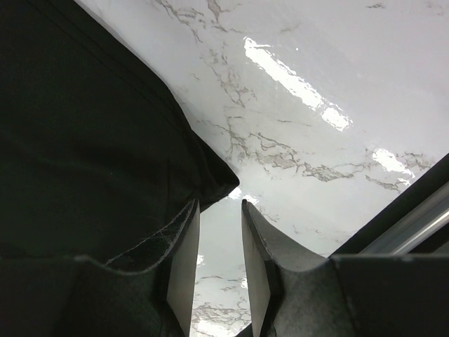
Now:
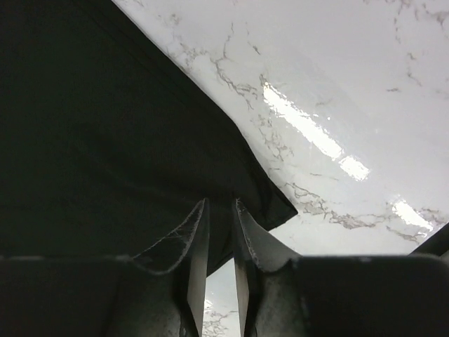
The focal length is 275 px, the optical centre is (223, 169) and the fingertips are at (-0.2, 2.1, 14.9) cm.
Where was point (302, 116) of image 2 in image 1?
[263, 48]
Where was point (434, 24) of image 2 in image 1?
out of view
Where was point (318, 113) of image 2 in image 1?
[283, 42]
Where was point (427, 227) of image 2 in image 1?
[410, 173]
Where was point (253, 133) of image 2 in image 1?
[204, 75]
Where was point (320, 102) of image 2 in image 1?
[285, 27]
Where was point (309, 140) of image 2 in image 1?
[274, 79]
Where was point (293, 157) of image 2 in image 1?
[256, 102]
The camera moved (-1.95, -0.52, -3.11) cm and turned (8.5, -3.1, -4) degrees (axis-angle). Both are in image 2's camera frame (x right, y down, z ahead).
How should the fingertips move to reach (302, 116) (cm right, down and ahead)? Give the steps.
In image 1: (263, 48)
Lens distortion: small
With the camera's turn undone = (263, 48) rotated by (-8.5, 3.1, 4) degrees = (283, 96)
Shift in y = 96 - 116 = -20 px
Pixels from centre = 96 - 169 = -73 px
Depth = (focal length × move down - pixels from centre × move ahead) / shift = (275 × (-0.52) - (-73) × (-3.11)) / (-20) = (-143 - 227.03) / (-20) = -370.03 / (-20) = 18.5 cm
Right of the camera = (x - centre x) × depth / focal length = (302 - 223) × 18.5 / 275 = 5.3 cm
Down from the camera = (y - centre y) × depth / focal length = (116 - 169) × 18.5 / 275 = -3.6 cm
Offset = (right, down, depth) - fingertips = (5.3, -3.6, 18.5) - (-0.2, 2.1, 14.9) = (5.5, -5.7, 3.6) cm
Between the fingers? no
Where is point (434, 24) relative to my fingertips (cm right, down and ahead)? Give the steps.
In image 1: out of view, so can't triangulate
Depth by eye ≈ 16.4 cm
Right of the camera = (x - centre x) × depth / focal length = (434 - 223) × 16.4 / 275 = 12.6 cm
Down from the camera = (y - centre y) × depth / focal length = (24 - 169) × 16.4 / 275 = -8.6 cm
Offset = (right, down, depth) - fingertips = (12.6, -8.6, 16.4) - (-0.2, 2.1, 14.9) = (12.8, -10.7, 1.5) cm
Between the fingers? no
